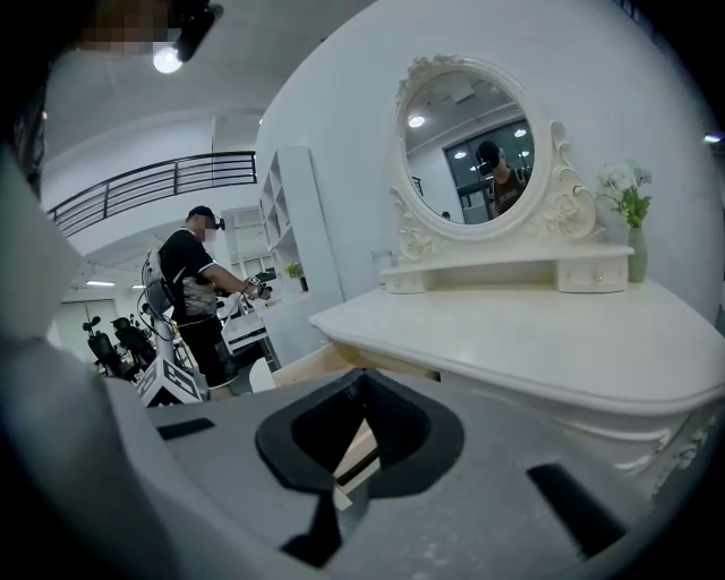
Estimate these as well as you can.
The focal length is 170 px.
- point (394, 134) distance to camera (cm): 54.5
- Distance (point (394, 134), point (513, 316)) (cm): 73.8
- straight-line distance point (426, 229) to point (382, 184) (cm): 32.9
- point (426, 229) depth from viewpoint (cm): 59.5
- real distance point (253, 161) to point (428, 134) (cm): 406.3
